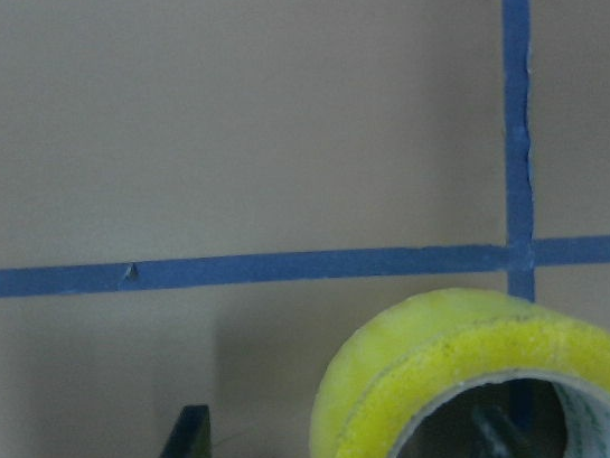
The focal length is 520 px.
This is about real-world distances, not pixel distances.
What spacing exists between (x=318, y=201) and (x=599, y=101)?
0.104 meters

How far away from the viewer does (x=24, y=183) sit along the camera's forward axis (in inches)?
6.81

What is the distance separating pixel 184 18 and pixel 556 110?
5.17 inches

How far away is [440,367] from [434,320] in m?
0.022

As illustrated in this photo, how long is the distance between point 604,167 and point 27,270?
7.98 inches

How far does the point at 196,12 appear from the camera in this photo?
0.174 metres

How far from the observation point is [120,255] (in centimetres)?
17.5

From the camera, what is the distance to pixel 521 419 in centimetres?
18.4

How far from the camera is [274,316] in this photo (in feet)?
0.587

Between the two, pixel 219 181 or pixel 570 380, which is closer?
pixel 570 380

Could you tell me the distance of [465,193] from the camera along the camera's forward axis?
181mm

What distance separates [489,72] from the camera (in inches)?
7.06

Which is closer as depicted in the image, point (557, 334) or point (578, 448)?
point (557, 334)

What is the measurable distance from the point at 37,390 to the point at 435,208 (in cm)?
15.1

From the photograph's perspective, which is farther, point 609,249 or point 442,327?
point 609,249

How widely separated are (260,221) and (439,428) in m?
0.097

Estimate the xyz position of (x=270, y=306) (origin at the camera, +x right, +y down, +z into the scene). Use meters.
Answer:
(-0.012, 0.027, 0.179)

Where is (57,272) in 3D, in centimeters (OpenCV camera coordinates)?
(-8.4, 1.5, 17.5)

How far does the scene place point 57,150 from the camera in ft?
0.568

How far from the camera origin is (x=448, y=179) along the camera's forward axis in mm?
180

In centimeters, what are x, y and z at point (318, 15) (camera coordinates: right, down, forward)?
(0.4, -7.2, 17.6)
